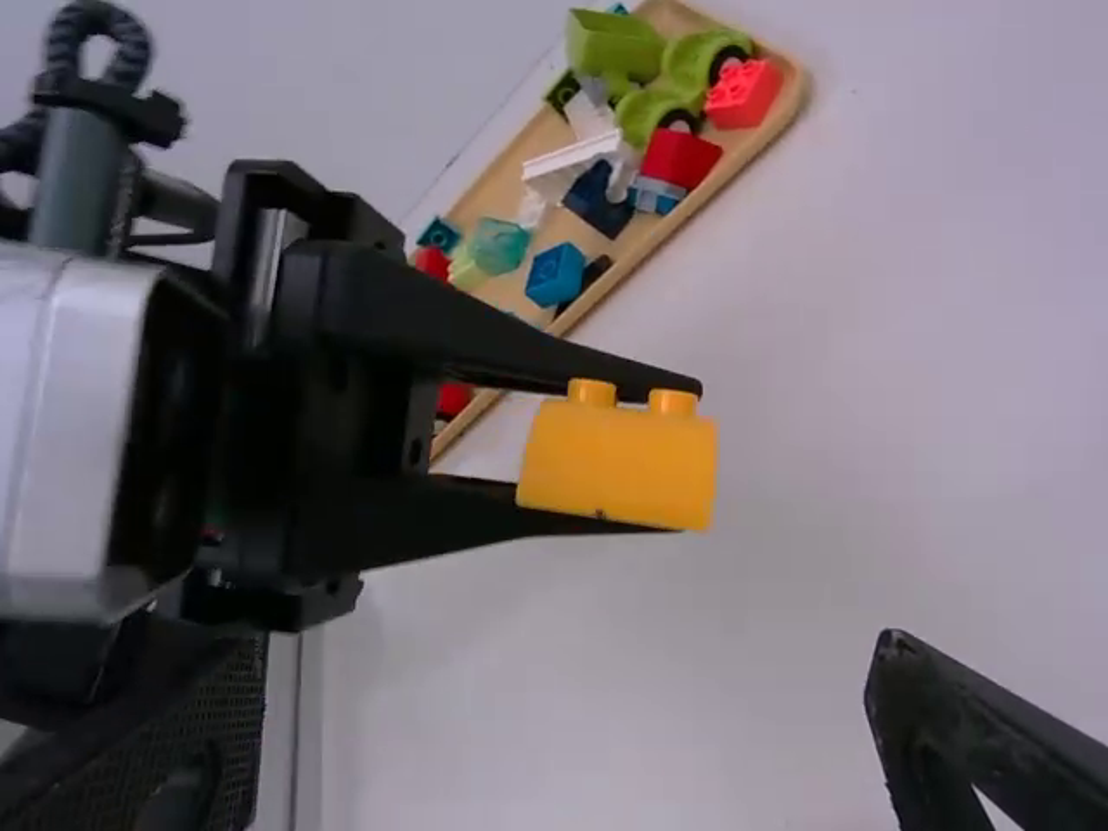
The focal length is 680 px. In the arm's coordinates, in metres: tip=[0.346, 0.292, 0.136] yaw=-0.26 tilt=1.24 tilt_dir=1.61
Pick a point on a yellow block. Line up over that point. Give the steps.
Yellow block: pixel (606, 459)
Going straight down, the gripper lands at: (952, 818)
Offset right in the picture: about 0.004 m
Offset up in the picture: about 0.040 m
Picture right, in the arm's axes = (cos(yaw), sin(yaw)) = (cos(-0.26), sin(-0.26)) = (0.966, -0.257)
Picture up, in the arm's axes = (-sin(yaw), cos(yaw)) = (0.257, 0.966)
Move = offset right * picture right + offset up * picture up = 0.004 * (0.966, -0.257) + 0.040 * (0.257, 0.966) = (0.014, 0.038) m
New position = tip + move = (0.346, 0.292) + (0.014, 0.038) = (0.360, 0.330) m
Distance to move = sqrt(0.014^2 + 0.038^2) = 0.040 m
Lined up to begin with (within 0.02 m)? 0.040 >= 0.02, so no
